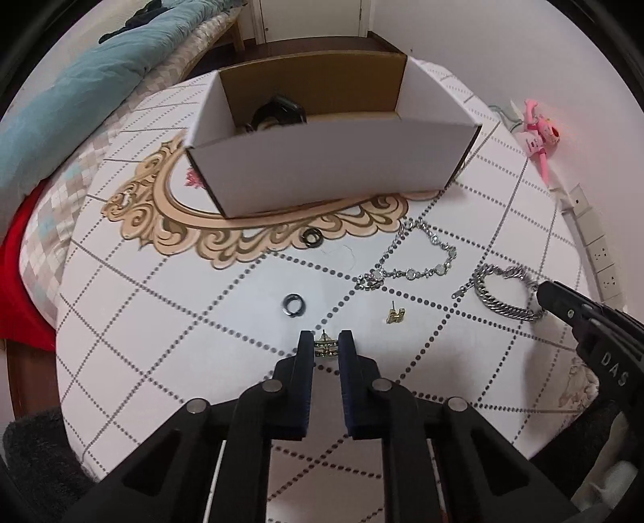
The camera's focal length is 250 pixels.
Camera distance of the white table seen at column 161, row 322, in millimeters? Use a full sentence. The distance between the lens and the white table seen at column 161, row 322 is 141 mm.
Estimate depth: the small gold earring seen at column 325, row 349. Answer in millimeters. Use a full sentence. In this image, the depth of the small gold earring seen at column 325, row 349 is roughly 135 mm.
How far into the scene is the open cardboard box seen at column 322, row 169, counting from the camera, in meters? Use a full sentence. Measured from the camera, the open cardboard box seen at column 322, row 169 is 0.141 m away.
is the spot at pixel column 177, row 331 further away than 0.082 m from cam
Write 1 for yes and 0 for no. 1
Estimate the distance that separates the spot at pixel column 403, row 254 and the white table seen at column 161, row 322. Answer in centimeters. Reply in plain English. Straight-line distance, the spot at pixel column 403, row 254 to the white table seen at column 161, row 322: 17.2 cm.
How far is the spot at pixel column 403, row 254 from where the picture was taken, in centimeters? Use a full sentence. In this image, the depth of the spot at pixel column 403, row 254 is roughly 15.9 cm.
